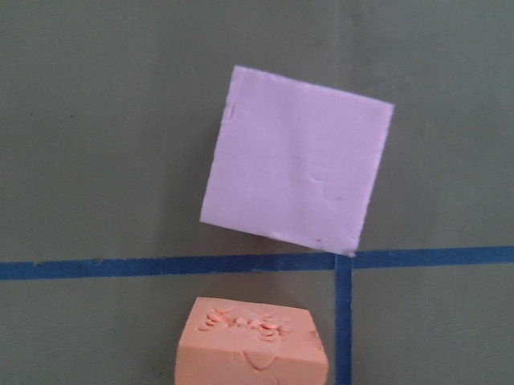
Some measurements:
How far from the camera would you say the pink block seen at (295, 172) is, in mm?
142 millimeters

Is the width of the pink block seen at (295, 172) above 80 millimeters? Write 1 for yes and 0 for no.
0

